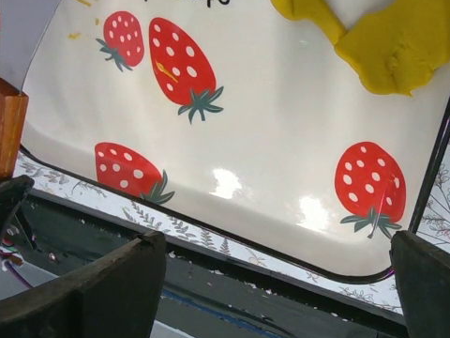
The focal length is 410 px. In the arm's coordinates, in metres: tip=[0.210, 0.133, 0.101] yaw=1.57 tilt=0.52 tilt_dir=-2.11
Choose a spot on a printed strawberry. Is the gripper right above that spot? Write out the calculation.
Printed strawberry: pixel (368, 176)
Going straight down, the gripper lands at: (356, 129)
Gap right in the image ≈ 0.010 m
Gap up in the image ≈ -0.027 m
Image right, in the arm's axes = (cos(yaw), sin(yaw)) = (cos(1.57), sin(1.57)) = (0.001, 1.000)
Image up, in the arm's axes = (-sin(yaw), cos(yaw)) = (-1.000, 0.001)
Move = gap right × image right + gap up × image up = 0.010 × (0.001, 1.000) + (-0.027) × (-1.000, 0.001) = (0.027, 0.010) m
Goal = tip + move = (0.210, 0.133) + (0.027, 0.010) = (0.237, 0.143) m
Distance to move = √(0.027² + 0.010²) = 0.029 m
Lined up (within 0.02 m)? 0.029 ≥ 0.02, so no
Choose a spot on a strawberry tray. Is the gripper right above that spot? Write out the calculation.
Strawberry tray: pixel (202, 107)
Going straight down, the gripper lands at: (356, 129)
Gap right in the image ≈ -0.100 m
Gap up in the image ≈ -0.005 m (as if seen from straight overhead; perspective puts the point's pixel above the landing spot)
Image right, in the arm's axes = (cos(yaw), sin(yaw)) = (cos(1.57), sin(1.57)) = (0.001, 1.000)
Image up, in the arm's axes = (-sin(yaw), cos(yaw)) = (-1.000, 0.001)
Move = gap right × image right + gap up × image up = -0.100 × (0.001, 1.000) + (-0.005) × (-1.000, 0.001) = (0.005, -0.100) m
Goal = tip + move = (0.210, 0.133) + (0.005, -0.100) = (0.215, 0.033) m
Distance to move = √(0.005² + (-0.100)²) = 0.100 m
Lined up (within 0.02 m)? 0.100 ≥ 0.02, so no
